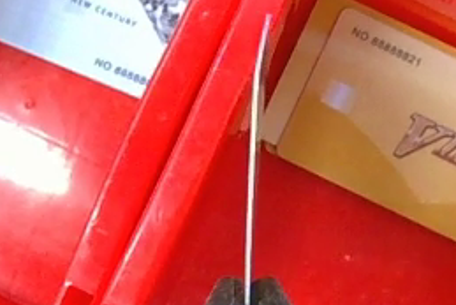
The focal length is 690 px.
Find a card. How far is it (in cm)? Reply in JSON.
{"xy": [400, 119], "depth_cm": 22.7}
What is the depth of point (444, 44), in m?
0.226
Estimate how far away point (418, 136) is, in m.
0.228
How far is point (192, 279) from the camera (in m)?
0.235
